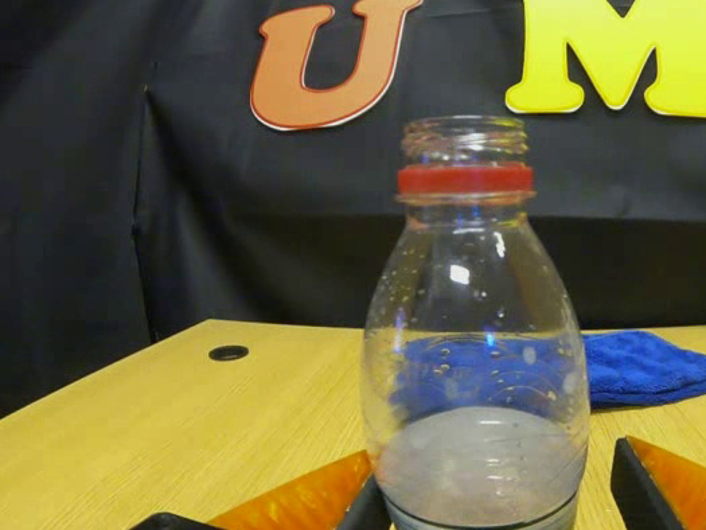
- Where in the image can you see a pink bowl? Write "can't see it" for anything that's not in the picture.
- can't see it
- Tell me how far into the scene the folded blue cloth at (651,367) sits, measured from the camera. Write "can't see it" for anything that's not in the picture.
- 306 millimeters.
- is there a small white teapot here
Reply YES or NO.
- NO.
